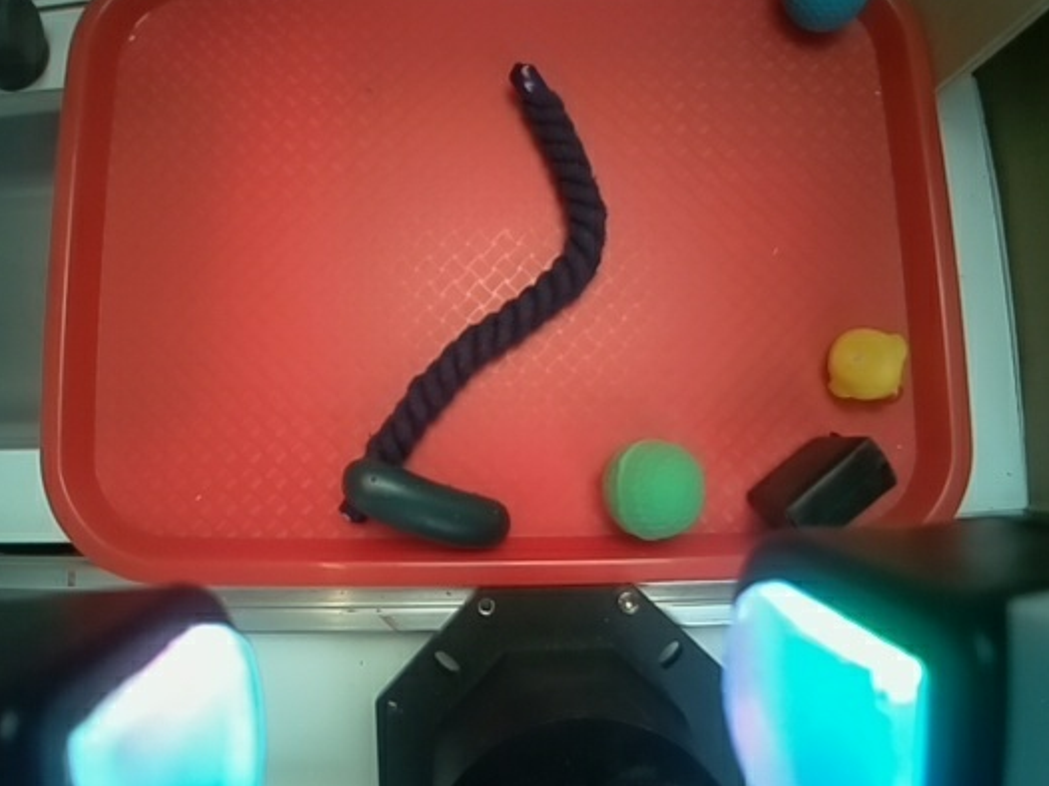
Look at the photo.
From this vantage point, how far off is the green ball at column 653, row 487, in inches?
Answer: about 10.5 in
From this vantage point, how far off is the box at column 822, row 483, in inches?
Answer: about 9.7 in
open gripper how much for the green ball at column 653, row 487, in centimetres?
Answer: about 4.1 cm
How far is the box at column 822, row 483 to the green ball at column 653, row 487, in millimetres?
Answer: about 64 mm
